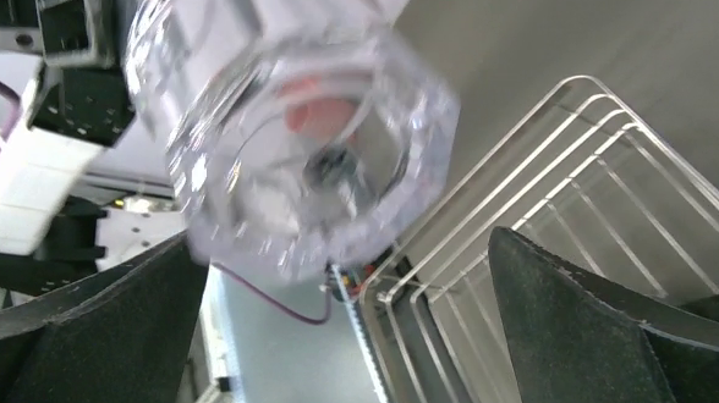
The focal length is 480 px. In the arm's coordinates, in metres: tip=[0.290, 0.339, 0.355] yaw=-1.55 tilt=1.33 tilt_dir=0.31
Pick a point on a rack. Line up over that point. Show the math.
Rack: pixel (582, 178)
Spot straight below the gripper: (690, 292)
Gap right in the picture ≈ -0.069 m
Gap up in the picture ≈ 0.107 m
Picture right, in the arm's axes = (cos(yaw), sin(yaw)) = (cos(-1.55), sin(-1.55)) = (0.021, -1.000)
Picture up, in the arm's axes = (-sin(yaw), cos(yaw)) = (1.000, 0.021)
Move = gap right * picture right + gap up * picture up = -0.069 * (0.021, -1.000) + 0.107 * (1.000, 0.021) = (0.106, 0.071) m
Target = tip + move = (0.290, 0.339) + (0.106, 0.071) = (0.396, 0.410) m
Distance to move = sqrt(0.106^2 + 0.071^2) = 0.128 m
Lined up already (within 0.02 m)? 0.128 >= 0.02, so no
